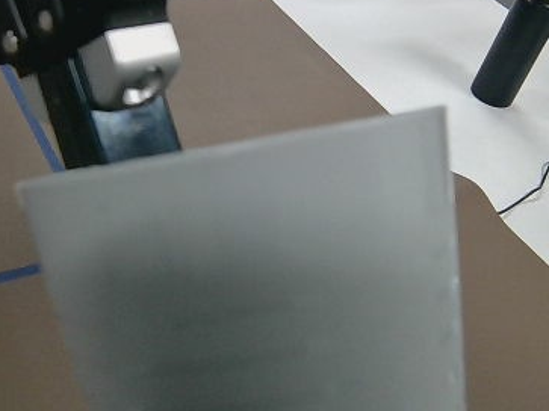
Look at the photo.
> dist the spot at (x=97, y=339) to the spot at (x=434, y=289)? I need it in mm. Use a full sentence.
In the real scene, the spot at (x=97, y=339) and the spot at (x=434, y=289) are separated by 63 millimeters, point to point.
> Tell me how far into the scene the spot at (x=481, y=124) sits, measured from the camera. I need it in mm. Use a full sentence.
Measured from the camera, the spot at (x=481, y=124) is 1071 millimeters away.
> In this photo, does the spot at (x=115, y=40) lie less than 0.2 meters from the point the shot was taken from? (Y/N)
Y
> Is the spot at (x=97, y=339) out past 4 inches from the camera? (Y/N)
Y
